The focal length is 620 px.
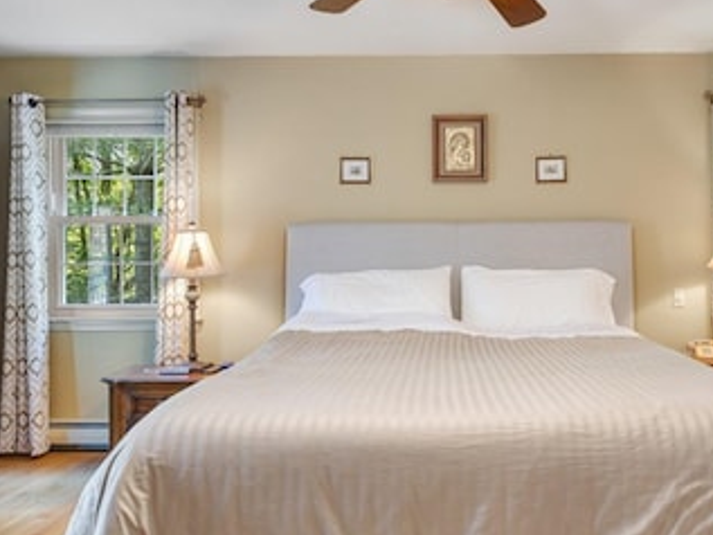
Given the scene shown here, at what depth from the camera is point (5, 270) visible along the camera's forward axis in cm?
437

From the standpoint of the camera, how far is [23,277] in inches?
165

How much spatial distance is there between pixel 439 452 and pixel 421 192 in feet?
8.28

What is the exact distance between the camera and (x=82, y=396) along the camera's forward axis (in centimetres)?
429

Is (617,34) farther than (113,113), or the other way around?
(113,113)

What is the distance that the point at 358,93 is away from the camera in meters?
3.95

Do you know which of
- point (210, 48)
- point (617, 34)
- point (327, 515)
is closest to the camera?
point (327, 515)

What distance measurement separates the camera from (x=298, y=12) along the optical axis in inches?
130

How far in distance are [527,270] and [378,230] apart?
942 millimetres

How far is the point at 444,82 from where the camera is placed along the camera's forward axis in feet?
12.6

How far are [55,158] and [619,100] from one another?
12.0ft

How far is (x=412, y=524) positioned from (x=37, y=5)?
3222mm

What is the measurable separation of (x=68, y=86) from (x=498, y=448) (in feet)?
12.6

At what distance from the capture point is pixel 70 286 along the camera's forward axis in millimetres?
4396

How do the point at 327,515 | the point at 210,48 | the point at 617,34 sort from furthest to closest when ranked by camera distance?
the point at 210,48
the point at 617,34
the point at 327,515

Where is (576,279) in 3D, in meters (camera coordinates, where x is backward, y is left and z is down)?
(-3.33, -1.26, 0.07)

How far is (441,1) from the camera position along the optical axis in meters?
3.06

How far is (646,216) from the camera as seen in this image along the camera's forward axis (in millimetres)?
3643

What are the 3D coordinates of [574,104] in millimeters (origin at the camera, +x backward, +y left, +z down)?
(-3727, -1399, -1037)

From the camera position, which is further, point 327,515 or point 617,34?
point 617,34

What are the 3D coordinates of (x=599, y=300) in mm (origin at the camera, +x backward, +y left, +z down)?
(-3292, -1380, 184)

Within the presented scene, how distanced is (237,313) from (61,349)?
1164mm
